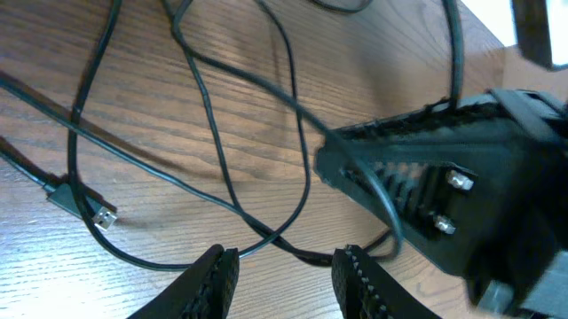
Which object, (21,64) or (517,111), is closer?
(517,111)

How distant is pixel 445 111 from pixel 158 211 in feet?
0.658

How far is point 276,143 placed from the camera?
0.287 m

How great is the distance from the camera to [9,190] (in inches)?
6.48

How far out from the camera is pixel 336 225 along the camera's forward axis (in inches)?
13.89

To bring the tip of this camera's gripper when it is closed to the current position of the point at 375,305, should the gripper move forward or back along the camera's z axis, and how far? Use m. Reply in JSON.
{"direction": "back", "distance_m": 0.030}

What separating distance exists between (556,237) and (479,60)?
695 millimetres

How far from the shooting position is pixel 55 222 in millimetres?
179

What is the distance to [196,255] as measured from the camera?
239 mm

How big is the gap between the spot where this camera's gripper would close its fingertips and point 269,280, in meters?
0.214

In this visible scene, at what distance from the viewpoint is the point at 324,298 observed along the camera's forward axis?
1.135ft

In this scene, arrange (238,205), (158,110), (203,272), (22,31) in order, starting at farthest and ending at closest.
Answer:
(238,205) > (158,110) > (22,31) > (203,272)

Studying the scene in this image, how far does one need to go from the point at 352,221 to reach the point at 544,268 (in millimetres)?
285

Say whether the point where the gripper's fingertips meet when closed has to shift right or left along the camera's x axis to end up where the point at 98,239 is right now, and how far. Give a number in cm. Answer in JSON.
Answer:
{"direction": "left", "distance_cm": 12.5}

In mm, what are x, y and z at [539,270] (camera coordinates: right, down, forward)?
(82, 36, 92)

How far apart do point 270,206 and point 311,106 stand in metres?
0.116

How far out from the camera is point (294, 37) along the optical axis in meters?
0.295

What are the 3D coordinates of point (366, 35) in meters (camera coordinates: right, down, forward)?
(0.104, -0.161, 0.371)

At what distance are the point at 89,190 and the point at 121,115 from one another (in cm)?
5.4

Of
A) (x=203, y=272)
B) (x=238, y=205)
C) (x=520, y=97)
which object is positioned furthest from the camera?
(x=238, y=205)

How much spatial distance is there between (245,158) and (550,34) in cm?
21.4

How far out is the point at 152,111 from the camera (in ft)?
0.694

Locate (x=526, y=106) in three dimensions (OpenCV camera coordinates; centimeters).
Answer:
(10.2, -2.3, 12.1)

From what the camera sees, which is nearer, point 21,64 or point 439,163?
point 439,163

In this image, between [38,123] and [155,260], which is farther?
[155,260]

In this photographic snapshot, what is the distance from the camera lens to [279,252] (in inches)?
11.68

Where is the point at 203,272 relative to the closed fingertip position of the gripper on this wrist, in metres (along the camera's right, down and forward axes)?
(-0.020, -0.005, -0.022)
